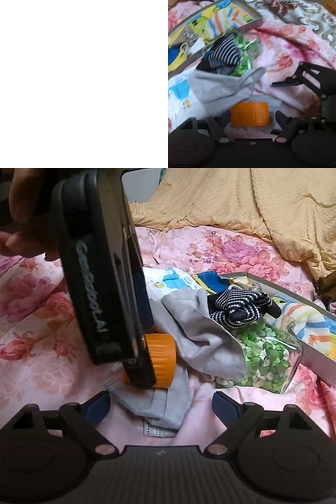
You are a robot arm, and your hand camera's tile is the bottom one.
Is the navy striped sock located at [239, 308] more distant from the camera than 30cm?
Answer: No.
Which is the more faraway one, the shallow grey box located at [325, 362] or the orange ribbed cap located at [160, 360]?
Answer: The shallow grey box.
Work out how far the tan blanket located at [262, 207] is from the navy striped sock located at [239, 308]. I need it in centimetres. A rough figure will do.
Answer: ~82cm.
